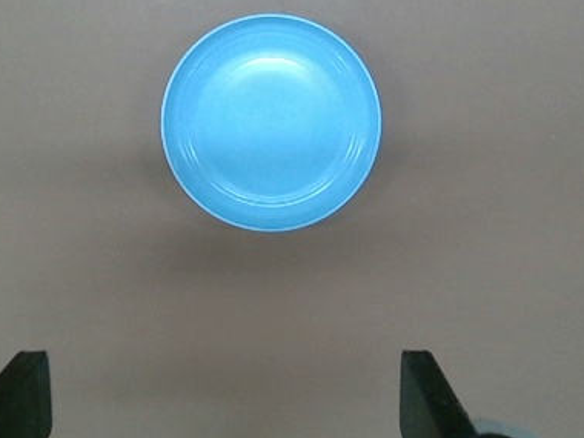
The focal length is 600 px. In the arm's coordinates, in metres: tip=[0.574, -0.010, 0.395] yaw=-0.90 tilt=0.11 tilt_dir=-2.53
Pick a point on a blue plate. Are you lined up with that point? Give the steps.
Blue plate: pixel (271, 117)
Going straight down, the gripper lands at: (255, 121)
Offset right in the picture ≈ 0.015 m
Offset up in the picture ≈ 0.002 m
Picture right, in the arm's axes = (cos(yaw), sin(yaw)) = (cos(-0.90), sin(-0.90)) = (0.622, -0.783)
Picture up, in the arm's axes = (-sin(yaw), cos(yaw)) = (0.783, 0.622)
Move = offset right × picture right + offset up × picture up = 0.015 × (0.622, -0.783) + 0.002 × (0.783, 0.622) = (0.011, -0.011) m
Target = tip + move = (0.574, -0.010) + (0.011, -0.011) = (0.585, -0.021) m
Distance to move = √(0.011² + (-0.011)²) = 0.016 m
Lined up (within 0.02 m)? 0.016 < 0.02, so yes
